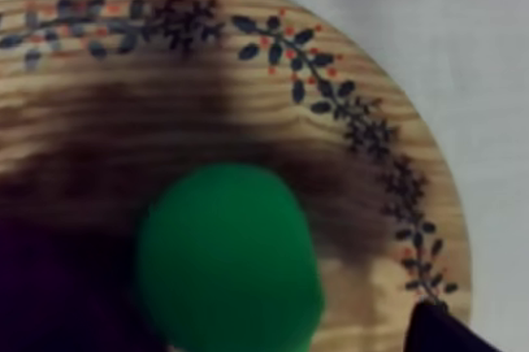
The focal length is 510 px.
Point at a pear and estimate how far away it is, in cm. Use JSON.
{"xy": [230, 274], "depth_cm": 13.9}
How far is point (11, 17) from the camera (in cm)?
14.2
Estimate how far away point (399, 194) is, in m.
0.195
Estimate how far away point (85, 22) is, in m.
0.150
